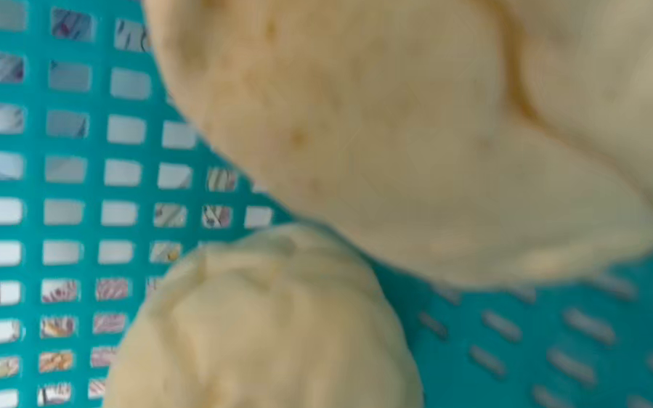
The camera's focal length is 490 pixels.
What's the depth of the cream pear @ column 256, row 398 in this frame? 84 millimeters, roughly.
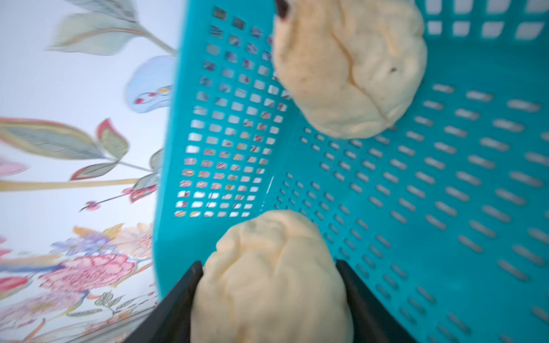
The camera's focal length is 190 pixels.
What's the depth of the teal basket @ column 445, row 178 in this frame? 103 millimeters, roughly.
